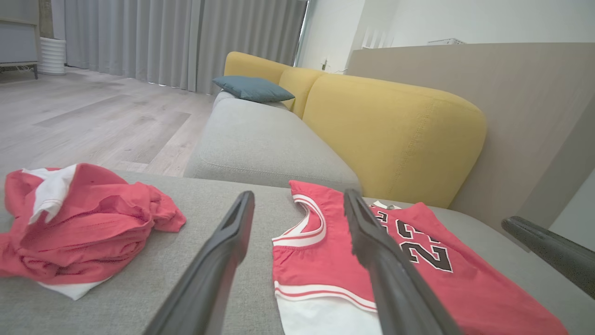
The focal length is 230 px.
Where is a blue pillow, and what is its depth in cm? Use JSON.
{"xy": [251, 89], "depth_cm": 161.4}
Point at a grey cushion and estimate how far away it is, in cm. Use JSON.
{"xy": [261, 149], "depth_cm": 71.9}
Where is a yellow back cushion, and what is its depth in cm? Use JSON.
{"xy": [403, 130], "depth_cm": 69.5}
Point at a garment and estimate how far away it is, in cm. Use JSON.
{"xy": [87, 215], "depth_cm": 21.5}
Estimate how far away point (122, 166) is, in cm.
107.9
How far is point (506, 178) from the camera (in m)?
0.685
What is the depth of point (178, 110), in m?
2.210
